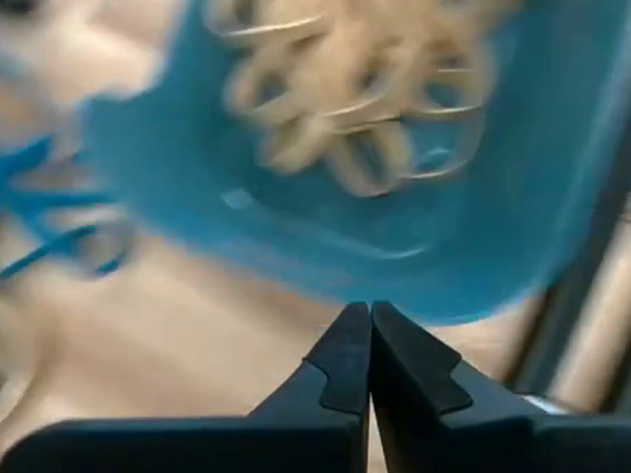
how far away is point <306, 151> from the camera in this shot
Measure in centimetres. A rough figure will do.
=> 26 centimeters
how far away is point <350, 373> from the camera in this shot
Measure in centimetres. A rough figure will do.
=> 7 centimeters
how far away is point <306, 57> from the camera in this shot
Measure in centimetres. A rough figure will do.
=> 25 centimeters
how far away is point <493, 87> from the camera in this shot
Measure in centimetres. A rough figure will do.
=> 26 centimeters
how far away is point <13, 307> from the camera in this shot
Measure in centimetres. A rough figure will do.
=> 29 centimeters
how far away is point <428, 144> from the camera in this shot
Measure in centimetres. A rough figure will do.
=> 26 centimeters
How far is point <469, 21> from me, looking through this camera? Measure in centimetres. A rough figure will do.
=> 25 centimeters
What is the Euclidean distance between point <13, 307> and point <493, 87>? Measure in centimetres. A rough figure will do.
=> 32 centimeters
